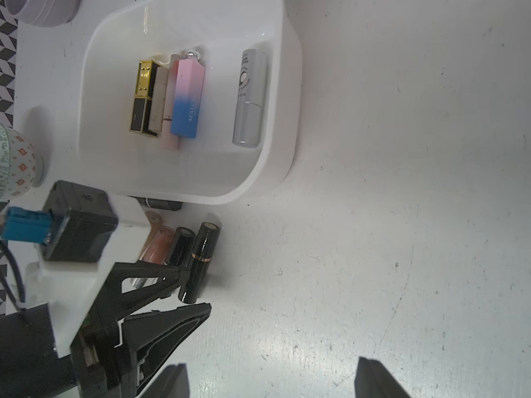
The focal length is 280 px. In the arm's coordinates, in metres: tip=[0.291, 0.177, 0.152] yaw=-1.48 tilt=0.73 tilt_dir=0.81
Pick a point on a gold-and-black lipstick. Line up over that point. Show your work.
Gold-and-black lipstick: pixel (143, 95)
Going straight down, the gripper lands at: (350, 293)
Offset right in the image ≈ -0.214 m
Offset up in the image ≈ 0.183 m
Image right, in the arm's axes = (cos(yaw), sin(yaw)) = (cos(-1.48), sin(-1.48)) = (0.091, -0.996)
Image up, in the arm's axes = (-sin(yaw), cos(yaw)) = (0.996, 0.091)
Move = offset right × image right + offset up × image up = -0.214 × (0.091, -0.996) + 0.183 × (0.996, 0.091) = (0.163, 0.230) m
Goal = tip + move = (0.291, 0.177) + (0.163, 0.230) = (0.454, 0.407) m
Distance to move = √(0.163² + 0.230²) = 0.282 m
Lined up to begin with (within 0.02 m)? 0.282 ≥ 0.02, so no
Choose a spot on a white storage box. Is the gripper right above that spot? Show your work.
White storage box: pixel (283, 34)
Going straight down, the gripper lands at: (350, 293)
Offset right in the image ≈ -0.026 m
Offset up in the image ≈ 0.165 m
Image right, in the arm's axes = (cos(yaw), sin(yaw)) = (cos(-1.48), sin(-1.48)) = (0.091, -0.996)
Image up, in the arm's axes = (-sin(yaw), cos(yaw)) = (0.996, 0.091)
Move = offset right × image right + offset up × image up = -0.026 × (0.091, -0.996) + 0.165 × (0.996, 0.091) = (0.162, 0.041) m
Goal = tip + move = (0.291, 0.177) + (0.162, 0.041) = (0.453, 0.218) m
Distance to move = √(0.162² + 0.041²) = 0.167 m
Lined up (within 0.02 m)? 0.167 ≥ 0.02, so no
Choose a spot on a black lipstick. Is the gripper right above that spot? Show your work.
Black lipstick: pixel (203, 252)
Going straight down, the gripper lands at: (350, 293)
Offset right in the image ≈ -0.134 m
Offset up in the image ≈ 0.023 m
Image right, in the arm's axes = (cos(yaw), sin(yaw)) = (cos(-1.48), sin(-1.48)) = (0.091, -0.996)
Image up, in the arm's axes = (-sin(yaw), cos(yaw)) = (0.996, 0.091)
Move = offset right × image right + offset up × image up = -0.134 × (0.091, -0.996) + 0.023 × (0.996, 0.091) = (0.011, 0.136) m
Goal = tip + move = (0.291, 0.177) + (0.011, 0.136) = (0.302, 0.313) m
Distance to move = √(0.011² + 0.136²) = 0.136 m
Lined up (within 0.02 m)? 0.136 ≥ 0.02, so no
